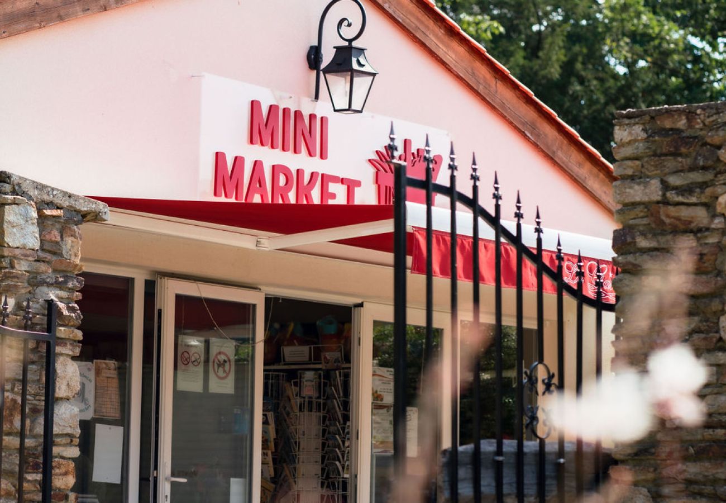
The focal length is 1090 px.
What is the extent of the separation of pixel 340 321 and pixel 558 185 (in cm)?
278

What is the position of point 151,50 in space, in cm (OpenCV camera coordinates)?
(-161, -152, 825)

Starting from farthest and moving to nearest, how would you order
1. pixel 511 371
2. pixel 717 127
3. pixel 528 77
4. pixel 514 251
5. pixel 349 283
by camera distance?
pixel 528 77 → pixel 511 371 → pixel 349 283 → pixel 514 251 → pixel 717 127

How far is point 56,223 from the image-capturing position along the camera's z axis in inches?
247

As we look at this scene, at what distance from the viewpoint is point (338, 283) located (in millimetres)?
10180

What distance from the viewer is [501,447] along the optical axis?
434 centimetres

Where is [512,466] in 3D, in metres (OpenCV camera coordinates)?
(0.67, 0.97, 4.89)

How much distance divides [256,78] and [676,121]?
4855 millimetres

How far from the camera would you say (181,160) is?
8.34m

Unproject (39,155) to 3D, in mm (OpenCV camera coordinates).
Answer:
(-2218, -658, 7461)

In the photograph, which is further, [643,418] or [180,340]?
[180,340]

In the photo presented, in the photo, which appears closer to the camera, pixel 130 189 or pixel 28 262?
pixel 28 262

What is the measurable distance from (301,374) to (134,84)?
4.20 meters

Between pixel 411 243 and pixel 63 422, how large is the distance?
299cm

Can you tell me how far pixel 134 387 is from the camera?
8.63 metres

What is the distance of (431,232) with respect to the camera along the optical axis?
397cm

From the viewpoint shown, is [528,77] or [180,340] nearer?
[180,340]

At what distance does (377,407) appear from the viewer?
10766 millimetres

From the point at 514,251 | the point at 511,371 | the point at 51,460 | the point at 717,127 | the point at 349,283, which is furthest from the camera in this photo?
the point at 511,371

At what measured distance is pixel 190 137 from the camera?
27.6 ft

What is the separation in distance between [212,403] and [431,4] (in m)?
4.23

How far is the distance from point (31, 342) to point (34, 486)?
79cm

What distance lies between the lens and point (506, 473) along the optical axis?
191 inches
